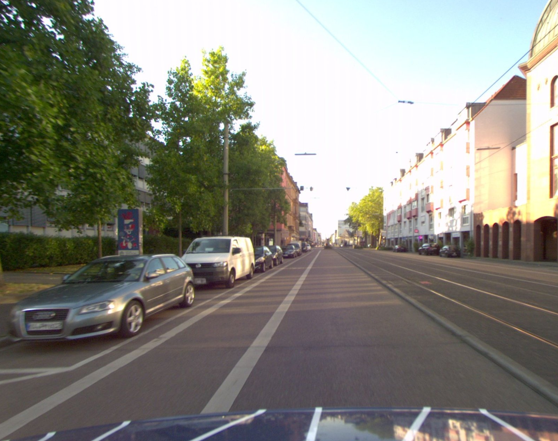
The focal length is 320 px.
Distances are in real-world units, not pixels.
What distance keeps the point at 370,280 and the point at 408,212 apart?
5140 cm

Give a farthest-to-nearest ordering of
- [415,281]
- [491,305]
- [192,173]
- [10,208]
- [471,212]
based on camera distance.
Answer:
[471,212], [192,173], [415,281], [10,208], [491,305]

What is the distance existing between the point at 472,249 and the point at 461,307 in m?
30.1

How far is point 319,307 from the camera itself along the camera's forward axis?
31.4ft

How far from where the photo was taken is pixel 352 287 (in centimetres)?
1376

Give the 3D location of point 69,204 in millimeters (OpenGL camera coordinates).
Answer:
(-9137, 627, -15664)

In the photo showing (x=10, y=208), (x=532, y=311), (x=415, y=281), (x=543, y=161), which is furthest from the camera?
(x=543, y=161)

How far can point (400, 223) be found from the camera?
69.8 m

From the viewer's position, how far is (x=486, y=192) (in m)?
33.9

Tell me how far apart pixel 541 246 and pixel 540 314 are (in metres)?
24.9

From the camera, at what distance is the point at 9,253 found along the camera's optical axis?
15254mm

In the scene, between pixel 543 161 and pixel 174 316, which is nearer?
pixel 174 316

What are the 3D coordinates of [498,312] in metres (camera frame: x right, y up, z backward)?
(6.00, -2.50, -7.85)

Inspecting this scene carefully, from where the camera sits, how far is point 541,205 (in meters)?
22.8

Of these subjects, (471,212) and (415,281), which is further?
(471,212)

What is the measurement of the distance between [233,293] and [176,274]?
3.44 meters

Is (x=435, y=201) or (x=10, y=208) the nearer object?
(x=10, y=208)

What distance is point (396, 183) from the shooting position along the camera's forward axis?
3054 inches

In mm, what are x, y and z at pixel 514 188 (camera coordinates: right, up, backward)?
(26563, 3580, -33163)

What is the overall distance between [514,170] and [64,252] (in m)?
41.2

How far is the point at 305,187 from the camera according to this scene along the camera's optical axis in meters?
24.5

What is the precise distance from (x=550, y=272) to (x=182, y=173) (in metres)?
26.7

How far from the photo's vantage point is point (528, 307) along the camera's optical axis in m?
8.44
